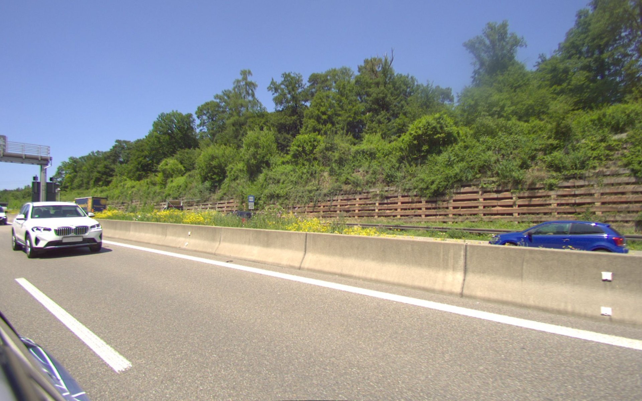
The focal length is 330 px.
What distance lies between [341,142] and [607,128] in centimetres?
2256

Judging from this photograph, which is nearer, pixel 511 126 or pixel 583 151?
pixel 583 151

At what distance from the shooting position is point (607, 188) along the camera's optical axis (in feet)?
71.3

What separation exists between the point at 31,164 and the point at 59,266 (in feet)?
99.9

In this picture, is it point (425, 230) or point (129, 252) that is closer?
point (129, 252)

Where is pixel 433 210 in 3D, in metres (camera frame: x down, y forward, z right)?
(0.92, 29.23, 10.30)

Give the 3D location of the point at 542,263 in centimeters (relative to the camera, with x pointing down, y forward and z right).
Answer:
(86, 461, 313)

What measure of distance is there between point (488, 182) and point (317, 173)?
18.9 meters

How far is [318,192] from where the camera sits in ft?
126

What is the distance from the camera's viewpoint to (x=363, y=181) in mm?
34847

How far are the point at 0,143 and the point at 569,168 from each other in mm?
46754

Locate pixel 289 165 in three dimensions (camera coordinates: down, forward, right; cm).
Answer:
(-445, 4457, -361)

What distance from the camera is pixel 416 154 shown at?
102 feet

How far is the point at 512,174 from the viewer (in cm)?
2534

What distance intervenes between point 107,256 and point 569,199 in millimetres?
27044

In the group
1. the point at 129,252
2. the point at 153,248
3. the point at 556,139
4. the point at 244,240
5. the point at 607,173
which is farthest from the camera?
the point at 556,139

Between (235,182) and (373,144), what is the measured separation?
2349cm

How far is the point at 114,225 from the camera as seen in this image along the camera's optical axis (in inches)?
624

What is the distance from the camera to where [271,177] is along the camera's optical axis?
44.9m

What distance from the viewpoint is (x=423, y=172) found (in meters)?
30.6

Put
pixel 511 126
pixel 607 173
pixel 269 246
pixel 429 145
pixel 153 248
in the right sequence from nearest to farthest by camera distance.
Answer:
pixel 269 246, pixel 153 248, pixel 607 173, pixel 511 126, pixel 429 145

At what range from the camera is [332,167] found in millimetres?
37633

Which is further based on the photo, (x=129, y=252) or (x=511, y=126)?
(x=511, y=126)
